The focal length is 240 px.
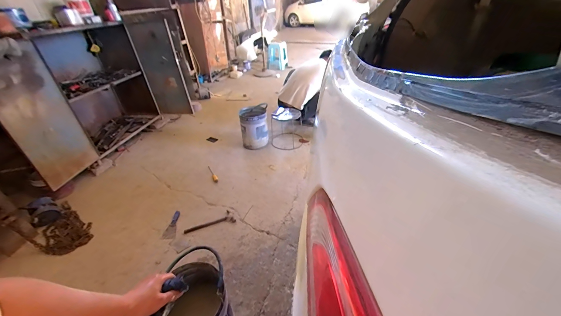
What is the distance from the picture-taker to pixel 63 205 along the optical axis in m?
1.786

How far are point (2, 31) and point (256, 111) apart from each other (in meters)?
1.993

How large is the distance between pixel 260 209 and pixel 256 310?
673mm

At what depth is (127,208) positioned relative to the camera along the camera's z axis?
5.876 feet

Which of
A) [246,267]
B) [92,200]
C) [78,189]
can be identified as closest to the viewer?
[246,267]

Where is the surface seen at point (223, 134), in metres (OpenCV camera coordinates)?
(-0.642, -0.269, 2.741)

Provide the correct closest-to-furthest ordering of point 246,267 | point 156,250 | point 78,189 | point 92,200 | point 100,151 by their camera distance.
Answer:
1. point 246,267
2. point 156,250
3. point 92,200
4. point 78,189
5. point 100,151

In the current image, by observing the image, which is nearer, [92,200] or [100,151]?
[92,200]

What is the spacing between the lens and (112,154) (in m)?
2.395

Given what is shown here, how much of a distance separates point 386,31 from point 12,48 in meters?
2.211

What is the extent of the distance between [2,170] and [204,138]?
157.3 cm

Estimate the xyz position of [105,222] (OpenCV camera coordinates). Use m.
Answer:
(-1.209, 0.446, 1.678)

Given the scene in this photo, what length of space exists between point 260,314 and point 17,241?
1.567 meters

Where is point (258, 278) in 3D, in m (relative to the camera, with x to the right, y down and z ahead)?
(-0.120, 0.649, 1.307)

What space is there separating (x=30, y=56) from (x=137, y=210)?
1.252 meters

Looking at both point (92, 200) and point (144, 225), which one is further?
point (92, 200)

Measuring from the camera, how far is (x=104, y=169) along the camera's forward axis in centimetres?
228.4

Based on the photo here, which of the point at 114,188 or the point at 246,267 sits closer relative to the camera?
the point at 246,267

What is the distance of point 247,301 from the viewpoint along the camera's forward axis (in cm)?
121.4

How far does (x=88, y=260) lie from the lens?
1.454 metres

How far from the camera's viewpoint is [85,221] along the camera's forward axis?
1690 millimetres

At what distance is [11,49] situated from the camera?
1529 mm

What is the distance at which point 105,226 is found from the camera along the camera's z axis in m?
1.648
